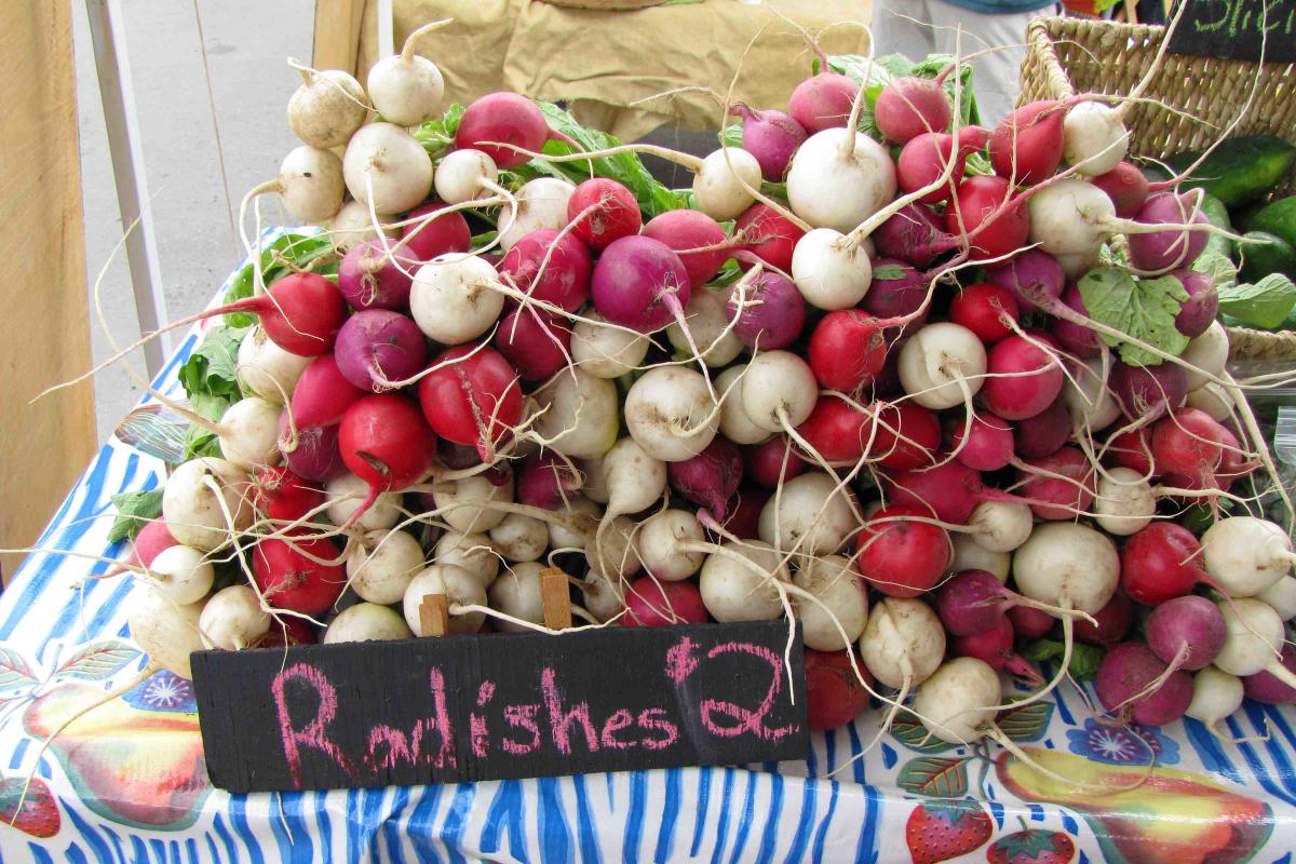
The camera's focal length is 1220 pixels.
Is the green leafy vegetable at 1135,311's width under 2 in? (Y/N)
Y.

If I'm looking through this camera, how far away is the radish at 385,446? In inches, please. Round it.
21

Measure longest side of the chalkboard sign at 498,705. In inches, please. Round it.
10

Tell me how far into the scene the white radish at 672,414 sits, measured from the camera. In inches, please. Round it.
21

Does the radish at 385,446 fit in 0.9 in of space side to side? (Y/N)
N.

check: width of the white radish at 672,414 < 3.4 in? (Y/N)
Y.

